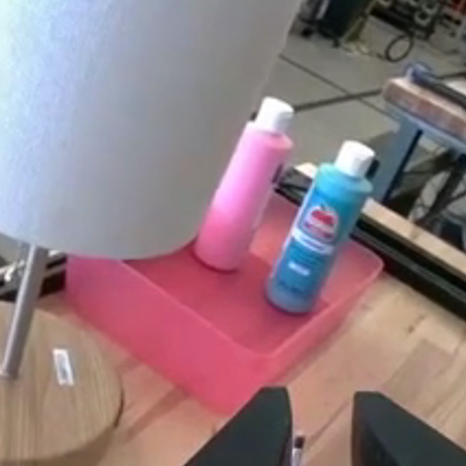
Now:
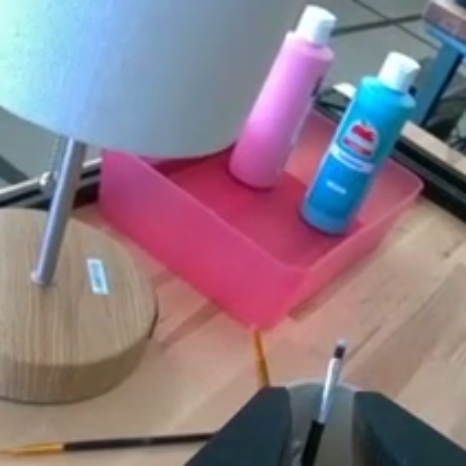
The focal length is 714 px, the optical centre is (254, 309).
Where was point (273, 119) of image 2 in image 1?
[237, 202]
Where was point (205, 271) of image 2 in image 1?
[171, 357]
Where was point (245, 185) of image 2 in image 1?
[210, 268]
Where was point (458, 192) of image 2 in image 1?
[419, 268]
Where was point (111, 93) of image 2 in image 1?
[70, 202]
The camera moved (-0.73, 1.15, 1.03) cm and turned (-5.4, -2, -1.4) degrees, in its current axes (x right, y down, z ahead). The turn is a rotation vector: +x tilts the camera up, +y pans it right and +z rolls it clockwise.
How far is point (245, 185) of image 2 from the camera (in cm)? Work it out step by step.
In image 1: (210, 268)
Lens distortion: small
Corrected for the turn = (210, 268) rotated by (5.4, 2, 1.4) degrees = (237, 199)
Parallax in y = 199 - 185 = 14 px
Pixels from centre = 199 - 309 = -110 px
Depth = (focal length × move down - pixels from centre × move ahead) / parallax = (714 × 1.15 - (-110) × 1.03) / 14 = (821.1 - (-113.3)) / 14 = 934.4 / 14 = 66.7 cm
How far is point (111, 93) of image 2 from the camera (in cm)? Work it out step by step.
In image 1: (70, 202)
Lens distortion: small
Corrected for the turn = (70, 202) rotated by (5.4, 2, 1.4) degrees = (97, 129)
Parallax in y = 129 - 93 = 36 px
Pixels from centre = 129 - 309 = -180 px
Depth = (focal length × move down - pixels from centre × move ahead) / parallax = (714 × 1.15 - (-180) × 1.03) / 36 = (821.1 - (-185.4)) / 36 = 1006.5 / 36 = 28.0 cm
